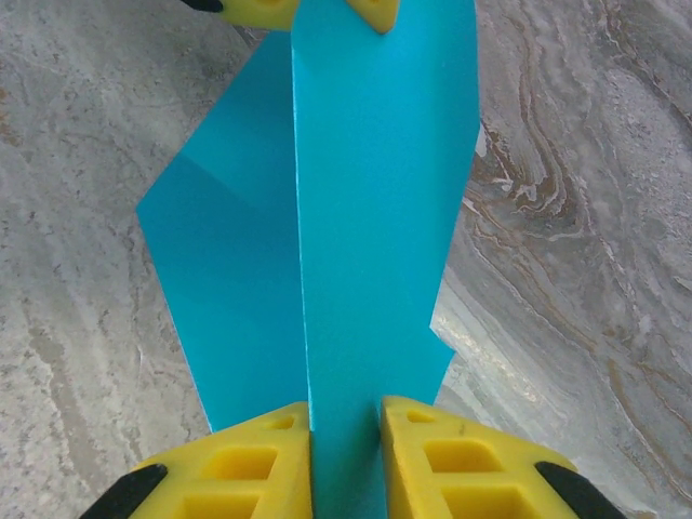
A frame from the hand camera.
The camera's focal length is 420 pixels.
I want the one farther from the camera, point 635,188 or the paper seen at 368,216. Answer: point 635,188
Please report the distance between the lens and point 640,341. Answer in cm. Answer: Its depth is about 16.2 centimetres.
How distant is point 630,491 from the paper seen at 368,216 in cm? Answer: That's roughly 12.7 centimetres.
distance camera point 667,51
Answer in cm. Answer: 25.8 centimetres or so.
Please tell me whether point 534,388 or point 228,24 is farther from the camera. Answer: Point 228,24, it's more distant.
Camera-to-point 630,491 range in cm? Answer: It's roughly 13.6 centimetres from the lens.
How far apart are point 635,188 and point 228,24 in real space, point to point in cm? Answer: Straight line: 19.5 centimetres.
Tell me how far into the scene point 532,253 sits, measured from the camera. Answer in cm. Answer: Close to 16.4 centimetres.
